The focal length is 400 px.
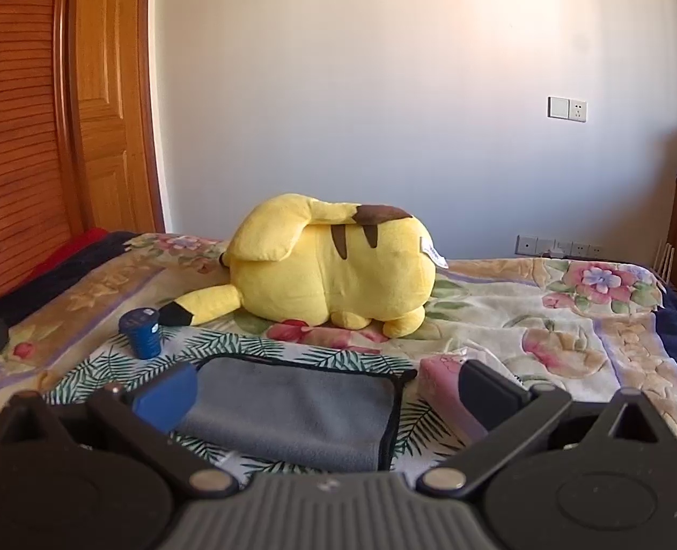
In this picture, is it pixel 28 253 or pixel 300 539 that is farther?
pixel 28 253

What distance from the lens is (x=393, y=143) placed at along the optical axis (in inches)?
60.52

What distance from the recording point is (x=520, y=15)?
3.856ft

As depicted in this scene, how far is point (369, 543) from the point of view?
1.72 inches

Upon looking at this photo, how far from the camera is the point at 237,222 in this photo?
1887 mm

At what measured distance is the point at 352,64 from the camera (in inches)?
56.70

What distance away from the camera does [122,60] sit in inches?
56.83

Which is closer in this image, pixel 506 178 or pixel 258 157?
pixel 506 178

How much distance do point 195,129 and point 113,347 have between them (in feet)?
4.756

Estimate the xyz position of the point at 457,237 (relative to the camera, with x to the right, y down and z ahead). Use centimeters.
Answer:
(50.2, -15.5, 161.6)

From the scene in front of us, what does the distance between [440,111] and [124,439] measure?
5.199 ft

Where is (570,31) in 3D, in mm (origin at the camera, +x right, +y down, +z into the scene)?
(910, -941, 1135)

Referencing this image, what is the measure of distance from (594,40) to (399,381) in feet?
5.003

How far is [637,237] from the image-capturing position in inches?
53.22

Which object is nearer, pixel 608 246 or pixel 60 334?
pixel 60 334

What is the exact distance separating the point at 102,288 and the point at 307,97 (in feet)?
3.849

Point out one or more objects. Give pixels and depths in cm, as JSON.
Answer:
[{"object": "small blue jar", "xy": [141, 333], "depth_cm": 54.7}, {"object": "wooden door", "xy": [108, 96], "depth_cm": 142.5}]

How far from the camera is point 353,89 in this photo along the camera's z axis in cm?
148.6
